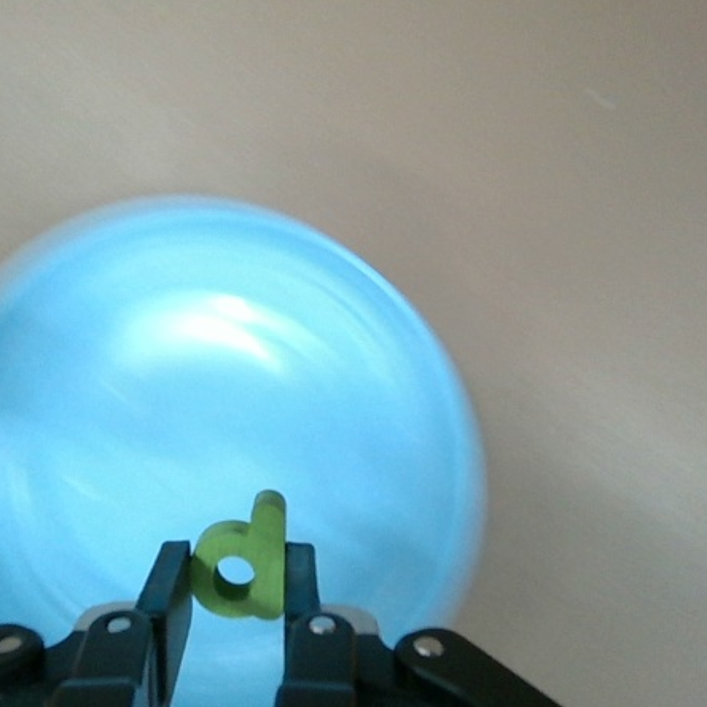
up/down move to align with the blue plate located at [191, 411] (tool frame) (cm): 3.8 up
